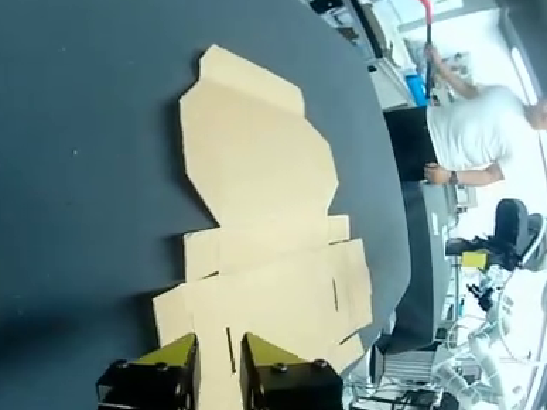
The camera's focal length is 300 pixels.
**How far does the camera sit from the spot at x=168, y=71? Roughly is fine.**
about 23cm

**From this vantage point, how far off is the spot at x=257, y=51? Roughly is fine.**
about 35cm

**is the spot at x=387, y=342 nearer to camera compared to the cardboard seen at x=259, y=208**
no

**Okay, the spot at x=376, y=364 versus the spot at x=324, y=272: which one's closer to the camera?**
the spot at x=324, y=272

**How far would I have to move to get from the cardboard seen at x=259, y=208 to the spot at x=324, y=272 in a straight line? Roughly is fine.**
about 14cm

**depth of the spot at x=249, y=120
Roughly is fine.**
about 31cm

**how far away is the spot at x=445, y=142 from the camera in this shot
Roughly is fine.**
about 112cm

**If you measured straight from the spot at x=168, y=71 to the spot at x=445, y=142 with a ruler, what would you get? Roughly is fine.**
about 124cm

